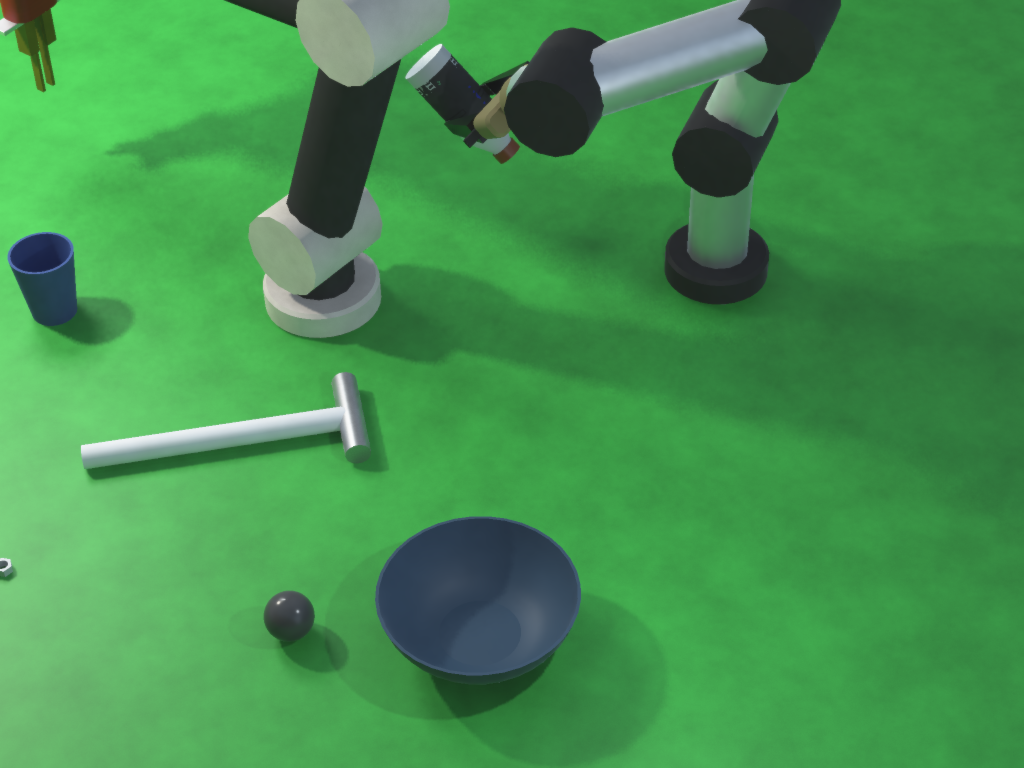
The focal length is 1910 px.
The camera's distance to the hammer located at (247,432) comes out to 6.5 ft.
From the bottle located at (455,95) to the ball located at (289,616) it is 2.1 ft.
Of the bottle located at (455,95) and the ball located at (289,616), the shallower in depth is the ball.
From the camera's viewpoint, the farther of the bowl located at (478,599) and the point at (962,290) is the point at (962,290).
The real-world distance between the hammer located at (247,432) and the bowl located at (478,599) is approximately 1.0 ft.
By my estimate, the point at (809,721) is 5.7 ft from the camera.
